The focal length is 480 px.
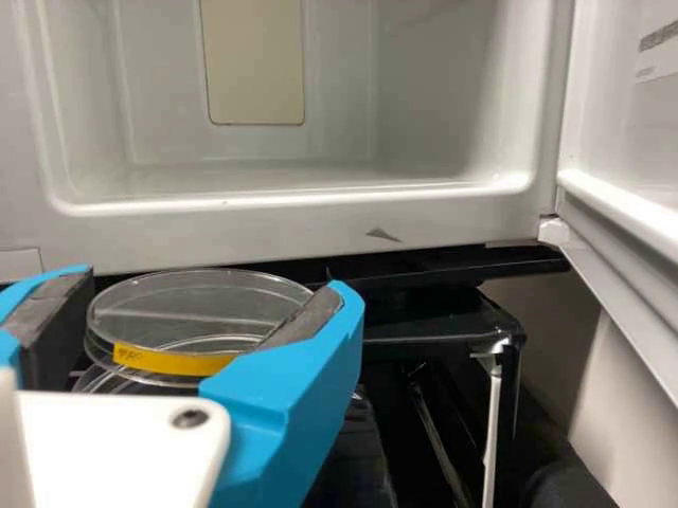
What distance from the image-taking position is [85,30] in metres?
0.330

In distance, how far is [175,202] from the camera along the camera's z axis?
0.779 ft

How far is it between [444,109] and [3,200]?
0.975 feet

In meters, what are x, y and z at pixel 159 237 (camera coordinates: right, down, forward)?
(-0.089, -0.007, 0.236)

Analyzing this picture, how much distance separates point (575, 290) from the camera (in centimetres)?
33.5

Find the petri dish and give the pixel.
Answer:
[202, 301]

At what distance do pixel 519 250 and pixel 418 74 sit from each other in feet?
0.656

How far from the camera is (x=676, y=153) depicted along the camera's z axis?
4.96 inches

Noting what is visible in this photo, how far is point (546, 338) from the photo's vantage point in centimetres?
37.4

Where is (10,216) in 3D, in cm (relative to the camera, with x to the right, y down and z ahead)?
(-14.8, -1.6, 21.6)

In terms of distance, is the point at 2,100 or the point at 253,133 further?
the point at 253,133

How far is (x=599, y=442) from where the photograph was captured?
0.309m

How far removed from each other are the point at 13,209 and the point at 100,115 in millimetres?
159

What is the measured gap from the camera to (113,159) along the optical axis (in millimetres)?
403

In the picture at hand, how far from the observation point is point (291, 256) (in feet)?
0.840

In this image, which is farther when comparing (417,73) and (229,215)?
(417,73)

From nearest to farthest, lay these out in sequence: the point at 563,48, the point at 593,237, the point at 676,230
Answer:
the point at 676,230, the point at 593,237, the point at 563,48

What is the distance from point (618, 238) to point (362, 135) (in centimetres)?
39.1
